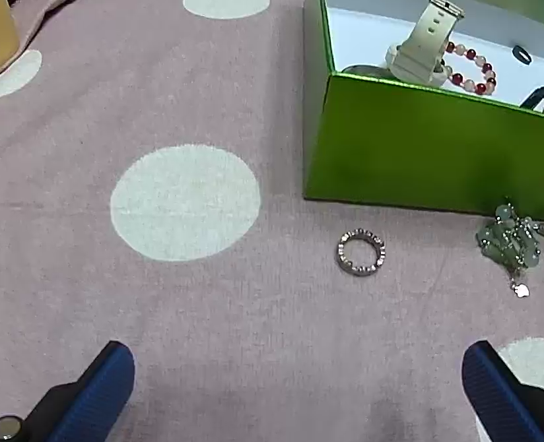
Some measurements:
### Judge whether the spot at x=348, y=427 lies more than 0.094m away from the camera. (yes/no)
yes

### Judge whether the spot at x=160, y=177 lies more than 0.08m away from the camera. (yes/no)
yes

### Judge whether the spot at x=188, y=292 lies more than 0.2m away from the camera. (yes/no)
no

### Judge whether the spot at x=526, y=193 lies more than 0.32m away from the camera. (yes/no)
no

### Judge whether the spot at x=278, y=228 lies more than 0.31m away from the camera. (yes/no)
no

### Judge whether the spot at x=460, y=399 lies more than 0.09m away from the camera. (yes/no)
yes

